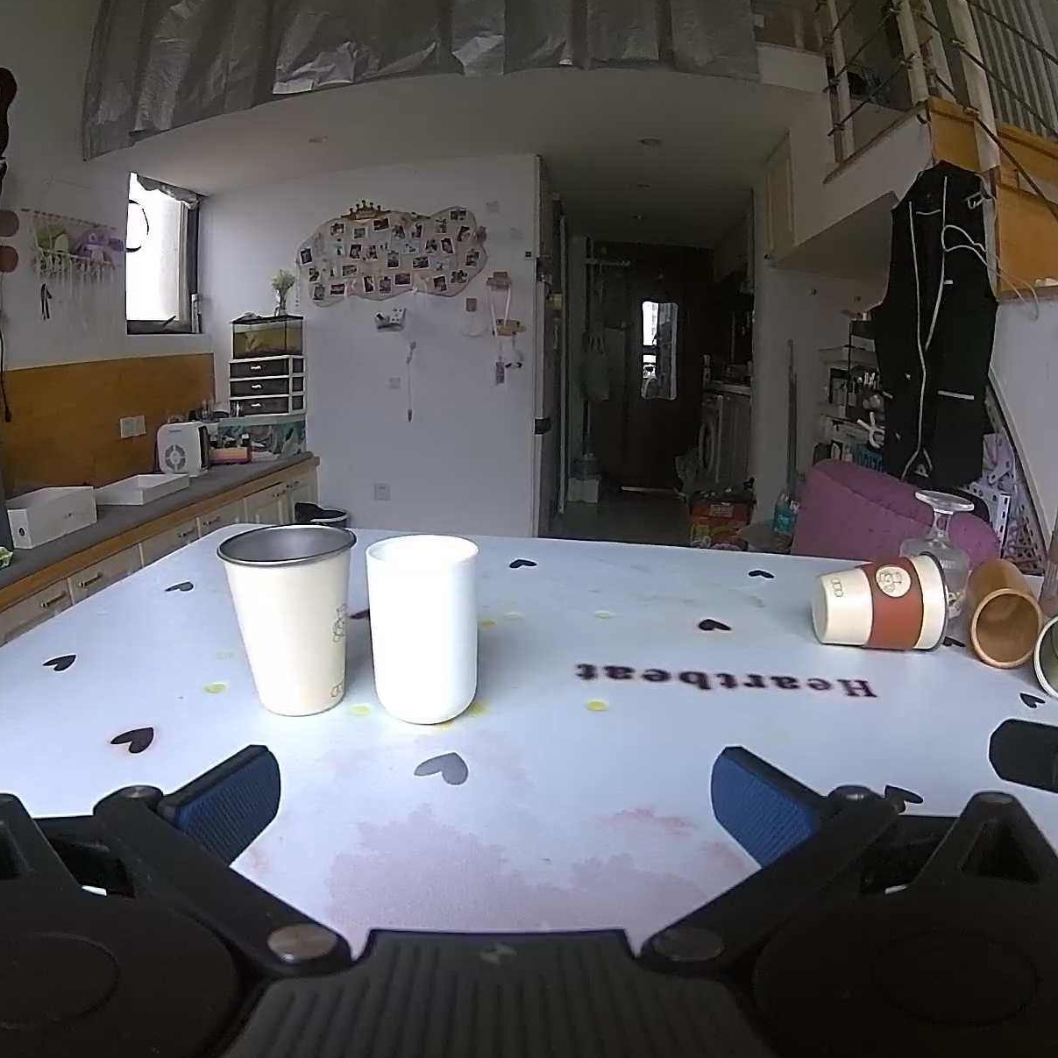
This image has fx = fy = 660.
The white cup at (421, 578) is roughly six centimetres across.
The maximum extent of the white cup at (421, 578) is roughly eleven centimetres.
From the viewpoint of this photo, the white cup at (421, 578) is thirty-three centimetres away.
